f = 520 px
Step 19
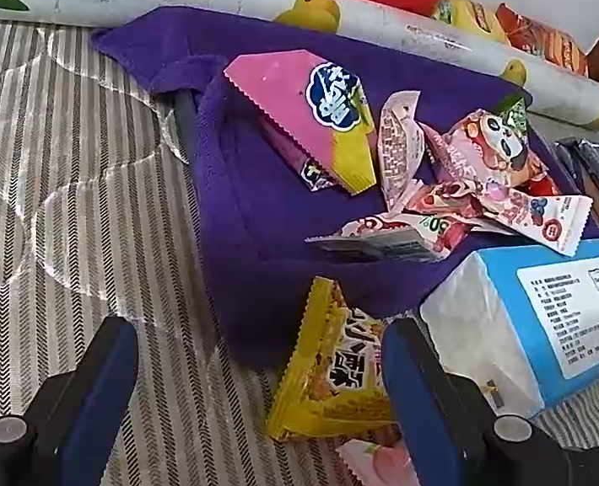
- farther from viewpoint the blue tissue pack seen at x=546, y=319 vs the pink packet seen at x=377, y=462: The blue tissue pack.
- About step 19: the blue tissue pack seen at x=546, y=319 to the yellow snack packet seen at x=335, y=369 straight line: 11.8 cm.
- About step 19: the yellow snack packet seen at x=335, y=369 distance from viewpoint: 20.4 cm.
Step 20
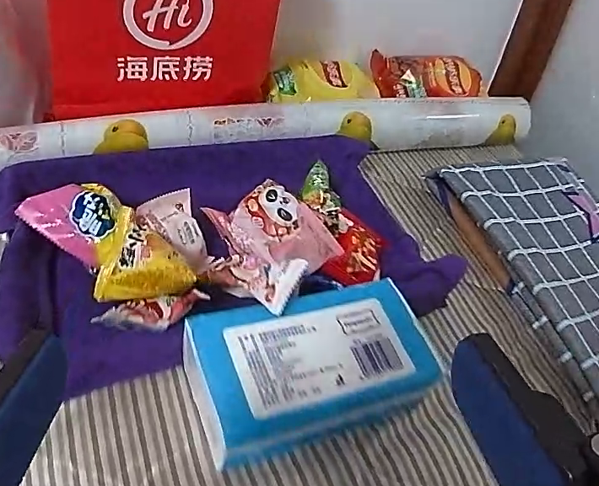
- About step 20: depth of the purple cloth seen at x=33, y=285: 35.3 cm.
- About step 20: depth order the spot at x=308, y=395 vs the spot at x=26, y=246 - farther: The spot at x=26, y=246.
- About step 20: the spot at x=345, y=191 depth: 50.9 cm.
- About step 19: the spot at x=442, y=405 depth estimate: 8.8 cm.
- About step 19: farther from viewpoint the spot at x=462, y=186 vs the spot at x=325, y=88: The spot at x=462, y=186.
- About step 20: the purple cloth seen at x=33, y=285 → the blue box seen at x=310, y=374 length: 21.4 cm.
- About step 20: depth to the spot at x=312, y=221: 42.5 cm.
